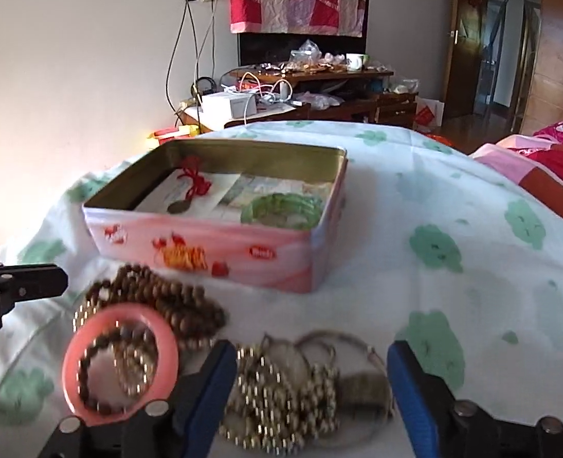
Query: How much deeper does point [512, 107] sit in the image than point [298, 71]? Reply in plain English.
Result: Along the optical axis, point [512, 107] is offset behind point [298, 71] by 2.05 metres.
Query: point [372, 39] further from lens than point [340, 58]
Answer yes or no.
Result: Yes
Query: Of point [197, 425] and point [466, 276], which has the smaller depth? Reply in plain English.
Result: The nearer to the camera, of point [197, 425] and point [466, 276], is point [197, 425].
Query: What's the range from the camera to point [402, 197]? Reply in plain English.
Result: The picture puts point [402, 197] at a depth of 0.30 metres.
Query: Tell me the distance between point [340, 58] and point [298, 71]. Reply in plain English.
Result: Point [340, 58] and point [298, 71] are 0.28 metres apart.
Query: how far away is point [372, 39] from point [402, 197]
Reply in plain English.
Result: The real-world distance between point [402, 197] and point [372, 39] is approximately 2.12 metres.
